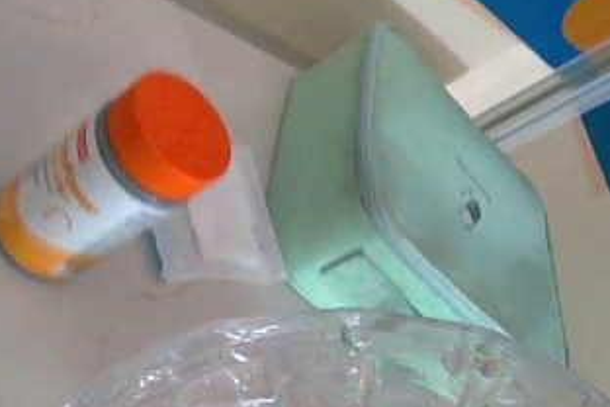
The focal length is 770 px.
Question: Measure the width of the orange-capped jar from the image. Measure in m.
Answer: ~0.048 m

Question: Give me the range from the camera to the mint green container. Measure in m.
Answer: ~0.476 m

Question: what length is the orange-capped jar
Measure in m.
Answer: ~0.115 m

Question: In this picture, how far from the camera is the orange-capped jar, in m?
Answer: ~0.295 m

